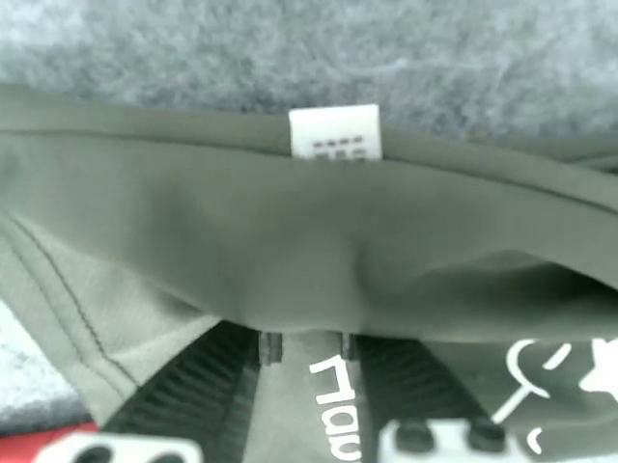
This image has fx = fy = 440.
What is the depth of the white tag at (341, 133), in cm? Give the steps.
Physical size ≈ 1.8 cm
Endpoints: (291, 137), (379, 131)
Apparent size = √((379 − 291)² + (137 − 131)²) = 88 px
Depth = focal length × physical size ÷ apparent size = 440 × 1.8 ÷ 88 = 9.0 cm
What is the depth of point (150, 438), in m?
0.081
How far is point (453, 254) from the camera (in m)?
0.103
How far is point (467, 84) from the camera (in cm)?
9.3
